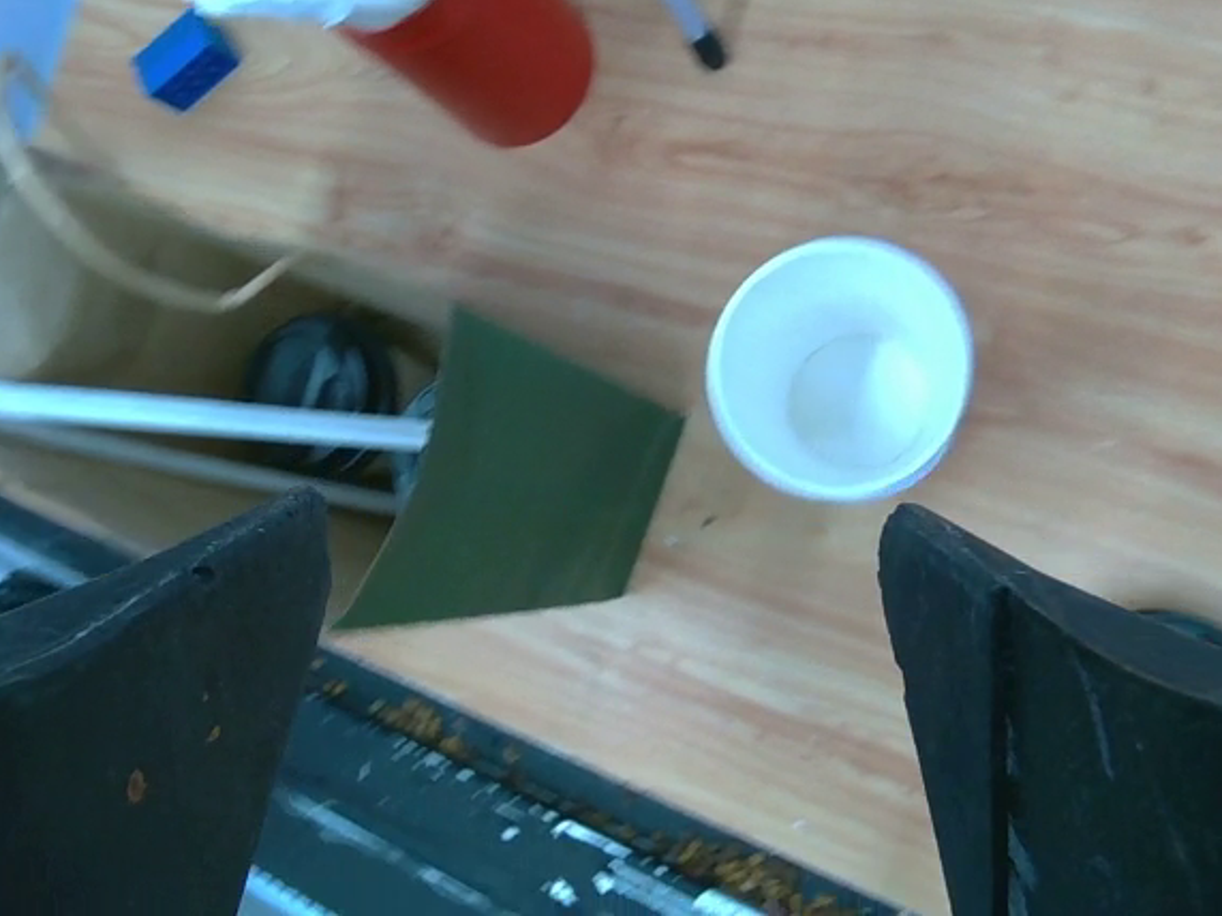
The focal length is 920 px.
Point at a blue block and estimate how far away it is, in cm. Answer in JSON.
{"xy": [185, 60], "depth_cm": 66.0}
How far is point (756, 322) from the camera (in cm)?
34.7
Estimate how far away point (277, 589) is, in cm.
12.6
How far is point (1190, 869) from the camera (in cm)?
6.5
